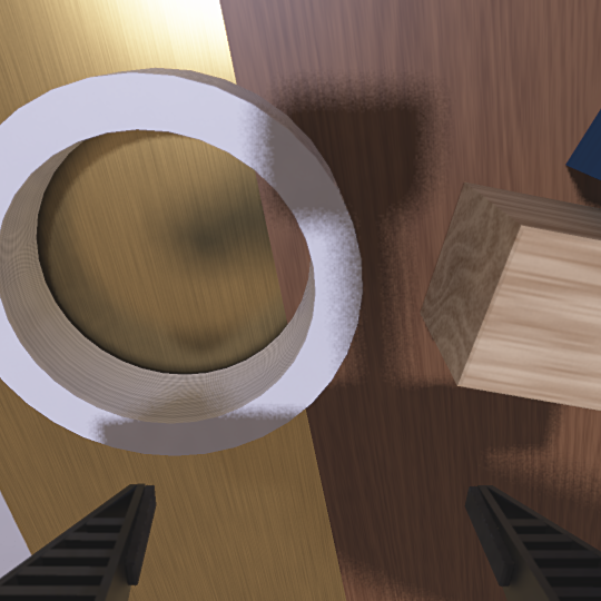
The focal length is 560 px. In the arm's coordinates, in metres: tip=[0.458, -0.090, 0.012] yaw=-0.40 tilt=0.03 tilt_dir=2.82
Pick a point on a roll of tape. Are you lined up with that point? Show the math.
Roll of tape: at (72, 363)
Spot straight below the gripper: (304, 392)
Gap right in the picture ~ -0.064 m
Gap up in the picture ~ 0.001 m
Picture right, in the arm's axes = (cos(yaw), sin(yaw)) = (cos(-0.40), sin(-0.40)) = (0.921, -0.389)
Picture up, in the arm's axes = (-sin(yaw), cos(yaw)) = (0.389, 0.921)
Move = gap right * picture right + gap up * picture up = -0.064 * (0.921, -0.389) + 0.001 * (0.389, 0.921) = (-0.059, 0.026) m
New position = tip + move = (0.458, -0.090) + (-0.059, 0.026) = (0.399, -0.064) m
Length of the move = sqrt((-0.059)**2 + 0.026**2) = 0.064 m
Lined up (within 0.02 m)? 0.064 >= 0.02, so no
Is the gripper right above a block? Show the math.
Block: at (547, 298)
Spot straight below the gripper: (304, 392)
Gap right in the picture ~ 0.048 m
Gap up in the picture ~ 0.035 m
Picture right, in the arm's axes = (cos(yaw), sin(yaw)) = (cos(-0.40), sin(-0.40)) = (0.921, -0.389)
Picture up, in the arm's axes = (-sin(yaw), cos(yaw)) = (0.389, 0.921)
Move = gap right * picture right + gap up * picture up = 0.048 * (0.921, -0.389) + 0.035 * (0.389, 0.921) = (0.058, 0.014) m
New position = tip + move = (0.458, -0.090) + (0.058, 0.014) = (0.516, -0.076) m
Length of the move = sqrt(0.058**2 + 0.014**2) = 0.060 m
Lined up (within 0.02 m)? 0.060 >= 0.02, so no
